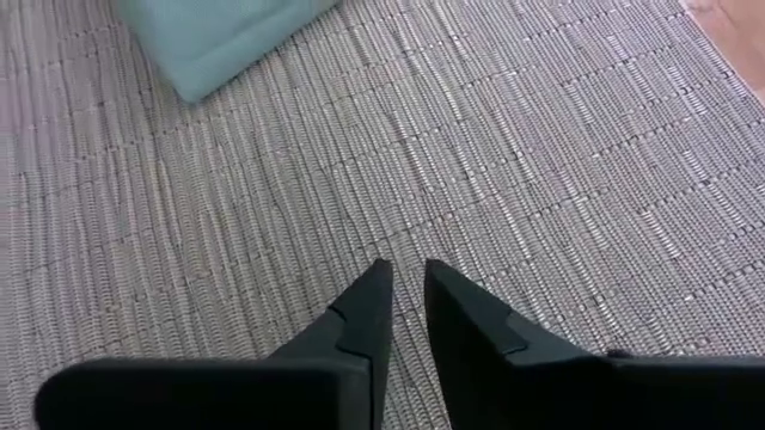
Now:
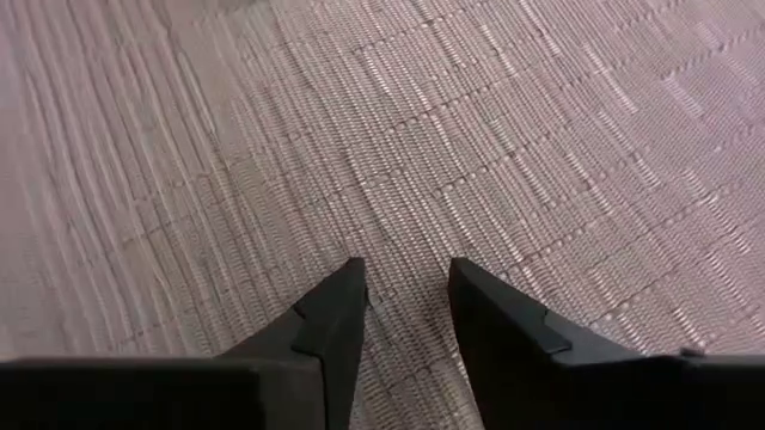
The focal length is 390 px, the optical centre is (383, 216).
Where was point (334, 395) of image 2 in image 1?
on the gripper
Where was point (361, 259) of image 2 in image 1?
on the gripper
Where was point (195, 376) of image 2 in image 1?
on the gripper
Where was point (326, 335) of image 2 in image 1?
on the gripper
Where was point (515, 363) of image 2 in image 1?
on the gripper
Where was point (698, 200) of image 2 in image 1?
hidden
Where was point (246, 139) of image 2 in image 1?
[243, 284]
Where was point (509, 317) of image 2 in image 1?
on the gripper
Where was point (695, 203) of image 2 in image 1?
hidden
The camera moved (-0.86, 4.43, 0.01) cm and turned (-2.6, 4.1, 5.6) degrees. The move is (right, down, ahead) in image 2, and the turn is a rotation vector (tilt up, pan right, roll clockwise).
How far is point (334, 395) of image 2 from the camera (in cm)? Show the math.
In image 1: it moves with the camera, so can't triangulate
Depth by eye ≈ 6.8 cm
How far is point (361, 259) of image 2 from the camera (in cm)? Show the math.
In image 1: it moves with the camera, so can't triangulate
Depth by eye ≈ 10.6 cm
